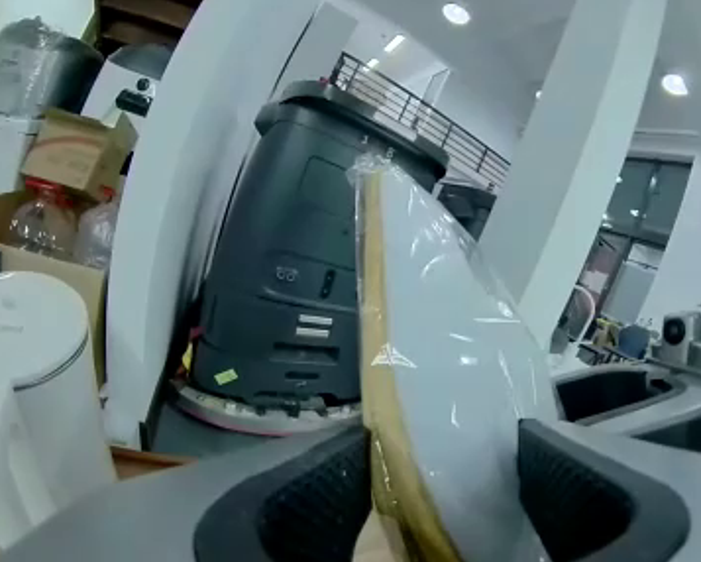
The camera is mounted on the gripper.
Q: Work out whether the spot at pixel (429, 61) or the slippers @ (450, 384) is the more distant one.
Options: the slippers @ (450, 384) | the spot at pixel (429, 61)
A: the spot at pixel (429, 61)
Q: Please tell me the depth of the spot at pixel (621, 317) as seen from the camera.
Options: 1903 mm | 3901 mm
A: 3901 mm
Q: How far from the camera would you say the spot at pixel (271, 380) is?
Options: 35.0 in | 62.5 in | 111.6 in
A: 35.0 in
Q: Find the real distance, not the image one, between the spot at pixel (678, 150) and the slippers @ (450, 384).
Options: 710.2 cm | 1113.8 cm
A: 710.2 cm
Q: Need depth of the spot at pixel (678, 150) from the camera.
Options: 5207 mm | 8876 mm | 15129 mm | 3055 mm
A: 3055 mm
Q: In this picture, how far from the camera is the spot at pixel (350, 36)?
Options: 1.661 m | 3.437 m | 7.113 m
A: 1.661 m
